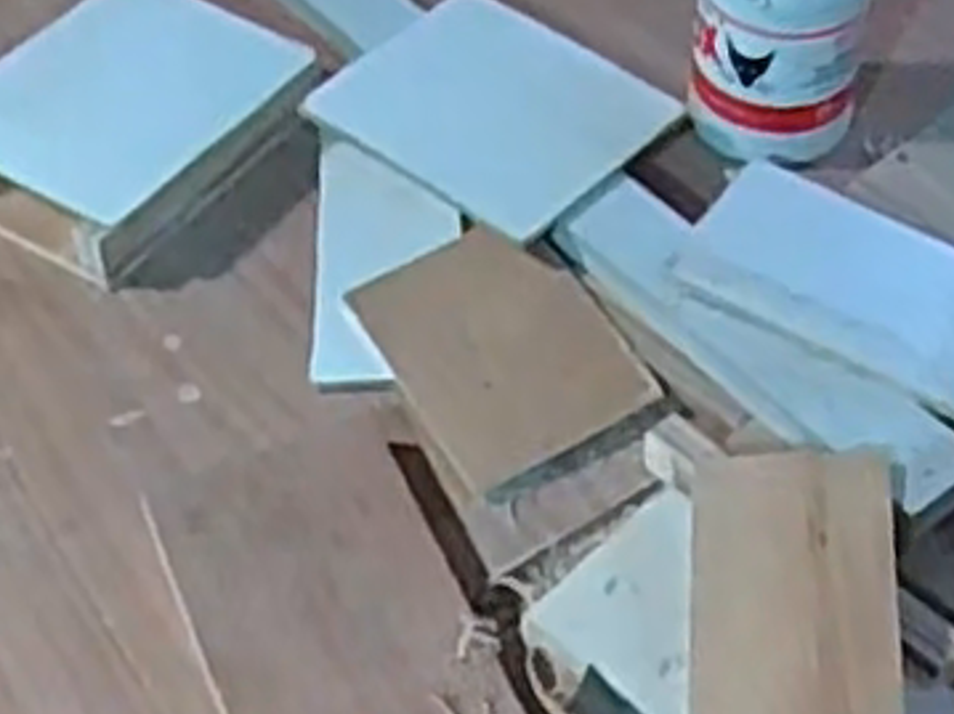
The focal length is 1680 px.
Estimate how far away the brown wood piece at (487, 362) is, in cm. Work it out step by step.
Opposite edges: (448, 243), (573, 469)
Actual size ≈ 10.8 cm
Size in the image = √((573 − 448)² + (469 − 243)²) = 258 px
Distance = focal length × actual size / size in the image = 1680 × 10.8 / 258 = 70.3 cm
